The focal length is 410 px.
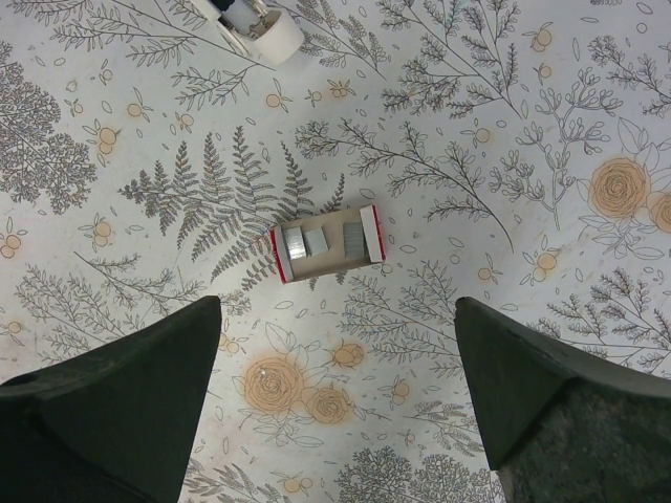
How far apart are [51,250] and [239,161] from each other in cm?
14.0

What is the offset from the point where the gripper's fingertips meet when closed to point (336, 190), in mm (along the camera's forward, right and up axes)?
(116, -1, 61)

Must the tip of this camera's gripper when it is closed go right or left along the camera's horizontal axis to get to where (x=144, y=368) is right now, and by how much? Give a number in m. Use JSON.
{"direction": "left", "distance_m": 0.043}

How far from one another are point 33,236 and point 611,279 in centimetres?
38.8

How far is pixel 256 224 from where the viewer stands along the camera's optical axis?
0.880 feet

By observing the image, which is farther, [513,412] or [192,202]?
[192,202]

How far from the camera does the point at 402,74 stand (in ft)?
0.839

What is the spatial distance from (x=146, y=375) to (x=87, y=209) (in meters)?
0.219

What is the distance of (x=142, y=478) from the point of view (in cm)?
9.1

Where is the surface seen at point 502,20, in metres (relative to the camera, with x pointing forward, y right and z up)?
(0.252, 0.101, 0.146)

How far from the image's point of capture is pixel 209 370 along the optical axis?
0.137 metres

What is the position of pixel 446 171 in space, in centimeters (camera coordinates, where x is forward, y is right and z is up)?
(26.4, 6.9, 5.5)

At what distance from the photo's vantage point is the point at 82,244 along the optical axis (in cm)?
27.0

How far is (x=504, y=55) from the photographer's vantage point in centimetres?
25.4

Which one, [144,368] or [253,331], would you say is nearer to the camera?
[144,368]

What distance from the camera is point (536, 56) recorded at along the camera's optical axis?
25.4 centimetres

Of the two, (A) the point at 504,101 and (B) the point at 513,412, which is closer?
(B) the point at 513,412

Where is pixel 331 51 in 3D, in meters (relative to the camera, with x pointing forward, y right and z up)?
(0.254, -0.005, 0.127)

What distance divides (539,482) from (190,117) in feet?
0.850

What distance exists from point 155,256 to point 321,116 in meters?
0.142

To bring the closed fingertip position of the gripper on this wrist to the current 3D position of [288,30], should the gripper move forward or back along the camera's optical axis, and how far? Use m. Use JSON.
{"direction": "forward", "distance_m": 0.041}

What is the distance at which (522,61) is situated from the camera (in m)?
0.255

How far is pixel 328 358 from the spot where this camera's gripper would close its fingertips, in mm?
142

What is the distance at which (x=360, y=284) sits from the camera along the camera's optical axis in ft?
0.899

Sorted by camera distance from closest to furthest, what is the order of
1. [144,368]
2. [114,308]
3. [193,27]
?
[144,368] → [193,27] → [114,308]

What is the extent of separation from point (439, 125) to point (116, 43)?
0.208 m

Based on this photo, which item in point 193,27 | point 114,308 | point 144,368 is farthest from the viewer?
point 114,308
